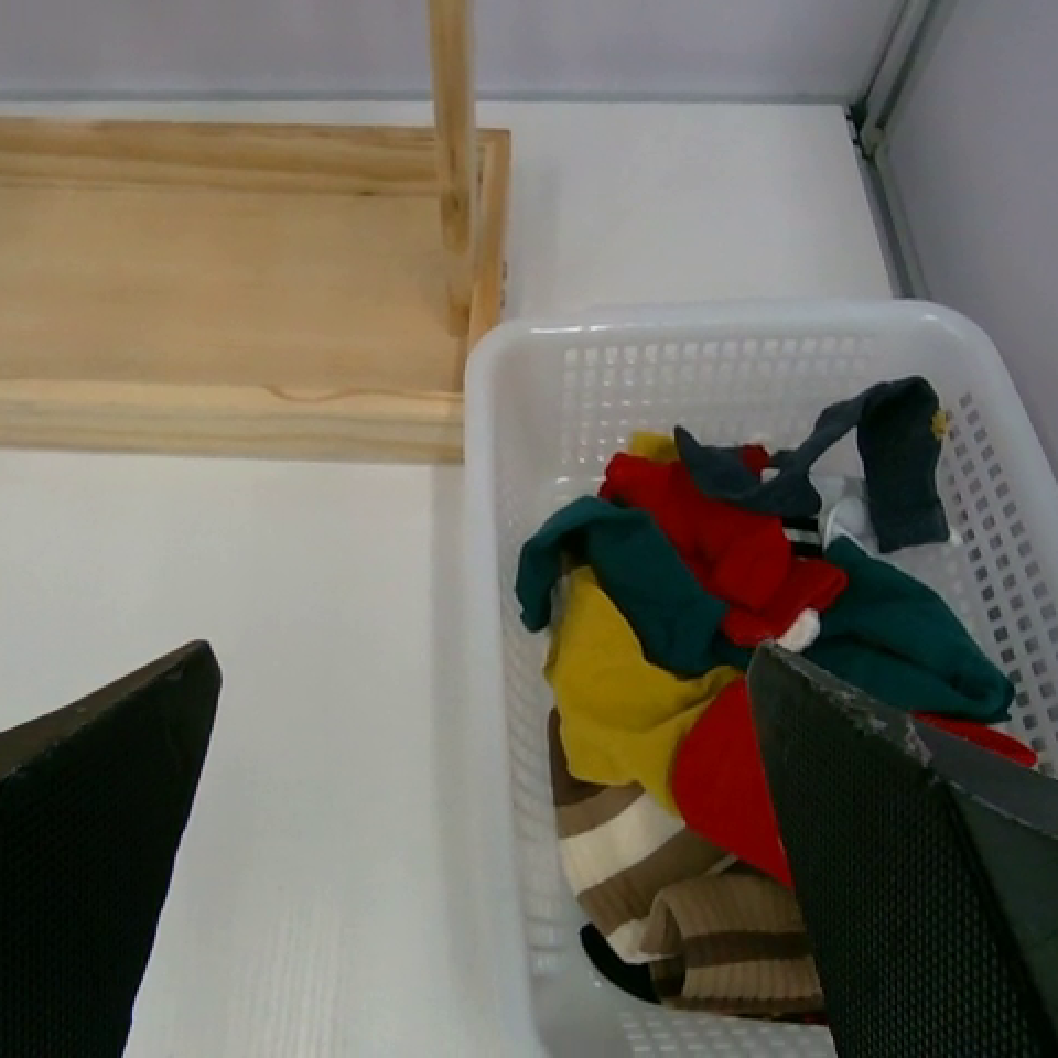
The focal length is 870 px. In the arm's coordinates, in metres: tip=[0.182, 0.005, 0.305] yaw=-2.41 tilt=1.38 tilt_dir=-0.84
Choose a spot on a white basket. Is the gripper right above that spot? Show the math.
White basket: pixel (721, 327)
Going straight down, the gripper lands at: (486, 844)
Error right in the image ≈ 0.118 m
Error up in the image ≈ 0.249 m
Image right, in the arm's axes = (cos(yaw), sin(yaw)) = (cos(-2.41), sin(-2.41)) = (-0.744, -0.668)
Image up, in the arm's axes = (-sin(yaw), cos(yaw)) = (0.668, -0.744)
Move = error right × image right + error up × image up = 0.118 × (-0.744, -0.668) + 0.249 × (0.668, -0.744) = (0.079, -0.264) m
Goal = tip + move = (0.182, 0.005) + (0.079, -0.264) = (0.261, -0.259) m
Distance to move = √(0.079² + (-0.264)²) = 0.276 m
Lined up (within 0.02 m)? 0.276 ≥ 0.02, so no
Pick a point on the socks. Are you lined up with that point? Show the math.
Socks: pixel (743, 618)
Going straight down, the gripper lands at: (486, 844)
Error right in the image ≈ 0.113 m
Error up in the image ≈ 0.099 m
Image right, in the arm's axes = (cos(yaw), sin(yaw)) = (cos(-2.41), sin(-2.41)) = (-0.744, -0.668)
Image up, in the arm's axes = (-sin(yaw), cos(yaw)) = (0.668, -0.744)
Move = error right × image right + error up × image up = 0.113 × (-0.744, -0.668) + 0.099 × (0.668, -0.744) = (-0.018, -0.149) m
Goal = tip + move = (0.182, 0.005) + (-0.018, -0.149) = (0.164, -0.144) m
Distance to move = √((-0.018)² + (-0.149)²) = 0.150 m
Lined up (within 0.02 m)? 0.150 ≥ 0.02, so no
